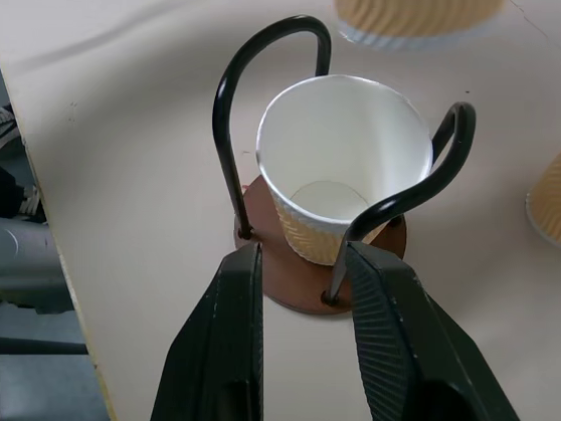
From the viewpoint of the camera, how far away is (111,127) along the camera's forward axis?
301 mm

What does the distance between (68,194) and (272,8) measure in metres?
0.227

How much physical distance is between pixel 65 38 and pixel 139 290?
244 mm

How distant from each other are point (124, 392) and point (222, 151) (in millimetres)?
152

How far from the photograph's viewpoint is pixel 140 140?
294mm

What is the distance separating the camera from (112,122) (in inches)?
11.92

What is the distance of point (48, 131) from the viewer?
30.0 centimetres

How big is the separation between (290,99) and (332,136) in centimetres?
4.1

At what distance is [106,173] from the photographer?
0.284 meters

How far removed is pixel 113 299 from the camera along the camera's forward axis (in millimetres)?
242

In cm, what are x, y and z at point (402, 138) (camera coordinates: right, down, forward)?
(5.7, -3.4, 19.0)

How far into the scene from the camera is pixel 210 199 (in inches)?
10.63

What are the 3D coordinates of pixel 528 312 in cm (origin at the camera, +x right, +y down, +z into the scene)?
(14.2, 5.9, 23.5)

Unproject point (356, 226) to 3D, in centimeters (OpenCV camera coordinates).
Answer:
(2.6, 0.6, 14.2)

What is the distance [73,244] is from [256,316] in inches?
9.06

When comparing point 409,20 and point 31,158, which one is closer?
point 409,20

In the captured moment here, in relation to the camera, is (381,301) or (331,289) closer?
(381,301)

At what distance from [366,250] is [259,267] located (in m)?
0.025

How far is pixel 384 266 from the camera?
80 mm

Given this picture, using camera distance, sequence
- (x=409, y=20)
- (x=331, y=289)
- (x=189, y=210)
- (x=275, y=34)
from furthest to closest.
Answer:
(x=189, y=210), (x=331, y=289), (x=275, y=34), (x=409, y=20)

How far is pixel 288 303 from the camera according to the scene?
234 millimetres

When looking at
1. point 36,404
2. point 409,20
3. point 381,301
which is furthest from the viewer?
point 36,404

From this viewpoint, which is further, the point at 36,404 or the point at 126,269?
the point at 36,404
